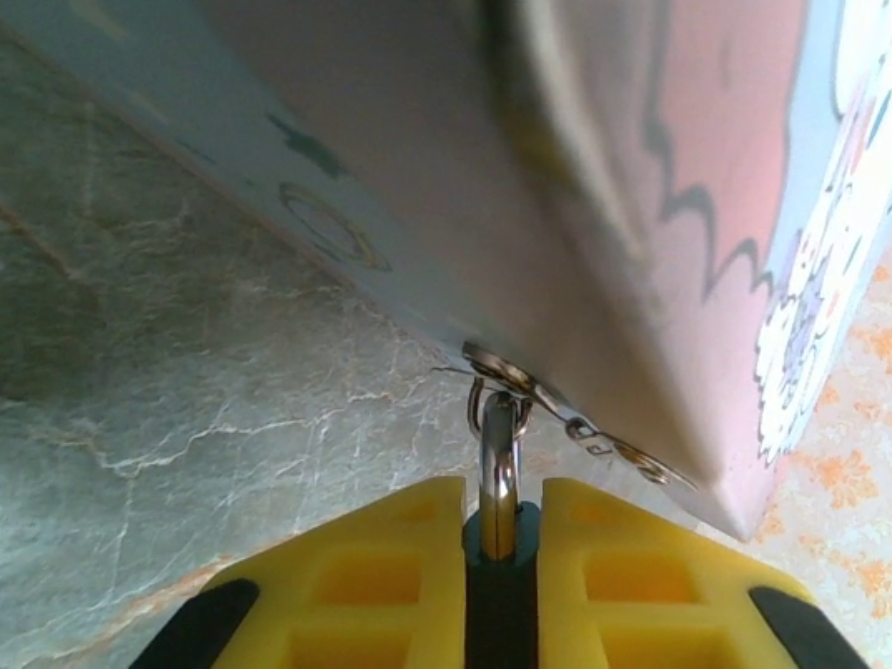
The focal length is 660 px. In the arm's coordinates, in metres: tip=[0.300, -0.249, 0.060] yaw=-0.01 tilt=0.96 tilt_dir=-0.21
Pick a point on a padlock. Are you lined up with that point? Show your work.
Padlock: at (498, 456)
Spot straight below the gripper: (281, 376)
Error right in the picture ~ -0.001 m
Error up in the picture ~ 0.016 m (measured in the arm's xy plane; from this camera angle, the point appears below the landing spot)
Picture right, in the arm's axes = (cos(yaw), sin(yaw)) = (cos(-0.01), sin(-0.01)) = (1.000, -0.010)
Picture up, in the arm's axes = (-sin(yaw), cos(yaw)) = (0.010, 1.000)
Move = error right * picture right + error up * picture up = -0.001 * (1.000, -0.010) + 0.016 * (0.010, 1.000) = (-0.001, 0.016) m
New position = tip + move = (0.300, -0.249) + (-0.001, 0.016) = (0.299, -0.233) m
Distance to move = sqrt((-0.001)**2 + 0.016**2) = 0.016 m
Lined up (within 0.02 m)? 0.016 < 0.02, so yes
